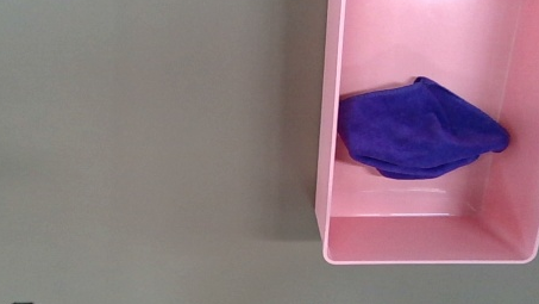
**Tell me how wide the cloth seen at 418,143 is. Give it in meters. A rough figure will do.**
0.12 m

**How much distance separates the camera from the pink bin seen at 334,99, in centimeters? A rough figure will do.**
48 cm

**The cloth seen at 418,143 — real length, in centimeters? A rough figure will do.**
17 cm

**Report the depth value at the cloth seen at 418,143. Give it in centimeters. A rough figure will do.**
54 cm

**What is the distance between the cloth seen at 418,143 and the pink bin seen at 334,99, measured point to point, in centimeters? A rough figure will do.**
14 cm

